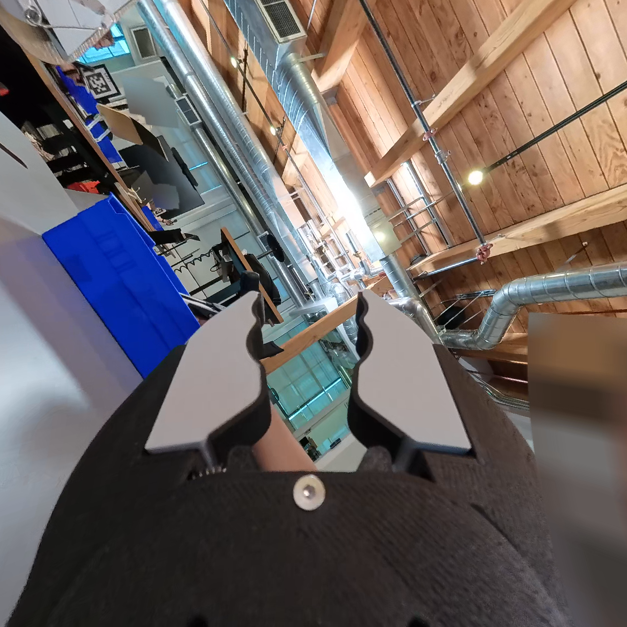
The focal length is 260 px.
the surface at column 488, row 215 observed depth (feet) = 8.5
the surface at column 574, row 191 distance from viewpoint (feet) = 6.5
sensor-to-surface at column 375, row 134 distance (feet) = 10.4
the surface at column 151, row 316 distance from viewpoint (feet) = 1.2
